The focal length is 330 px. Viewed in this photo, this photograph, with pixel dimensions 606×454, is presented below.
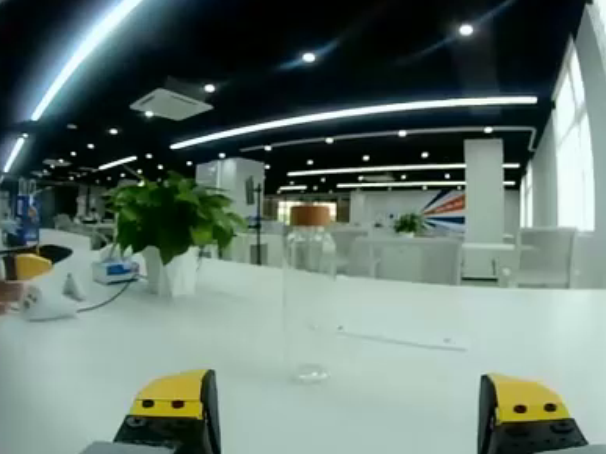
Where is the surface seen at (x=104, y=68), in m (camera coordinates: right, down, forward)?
(-2.477, -1.844, 3.125)

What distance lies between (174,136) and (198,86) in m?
1.617

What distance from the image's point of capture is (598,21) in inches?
48.62

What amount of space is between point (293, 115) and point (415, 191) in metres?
2.107

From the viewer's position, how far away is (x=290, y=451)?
0.232 metres

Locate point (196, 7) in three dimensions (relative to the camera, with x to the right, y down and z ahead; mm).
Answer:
(-1029, -1928, 2373)

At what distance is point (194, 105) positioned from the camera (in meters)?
4.005

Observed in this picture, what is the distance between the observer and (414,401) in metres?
0.310

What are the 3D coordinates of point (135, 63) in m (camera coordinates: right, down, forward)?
(-2.015, -1.840, 3.147)

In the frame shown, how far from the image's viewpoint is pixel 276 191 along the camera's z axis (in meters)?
5.173

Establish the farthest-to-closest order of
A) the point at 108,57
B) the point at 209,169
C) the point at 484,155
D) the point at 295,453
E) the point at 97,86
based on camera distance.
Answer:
the point at 209,169 > the point at 484,155 > the point at 97,86 > the point at 108,57 > the point at 295,453

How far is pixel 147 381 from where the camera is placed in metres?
0.336

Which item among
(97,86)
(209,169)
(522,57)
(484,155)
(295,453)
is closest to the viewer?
(295,453)

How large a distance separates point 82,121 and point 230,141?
2673 mm

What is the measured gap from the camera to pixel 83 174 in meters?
5.393

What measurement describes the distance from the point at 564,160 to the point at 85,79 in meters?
5.918

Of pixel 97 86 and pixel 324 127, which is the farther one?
pixel 324 127

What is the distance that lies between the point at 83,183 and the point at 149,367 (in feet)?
21.585

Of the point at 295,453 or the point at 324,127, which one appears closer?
the point at 295,453

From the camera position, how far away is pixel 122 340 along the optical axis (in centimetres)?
45.2

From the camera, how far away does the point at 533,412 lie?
0.063 metres

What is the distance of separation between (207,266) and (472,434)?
1.283 m

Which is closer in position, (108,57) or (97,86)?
(108,57)
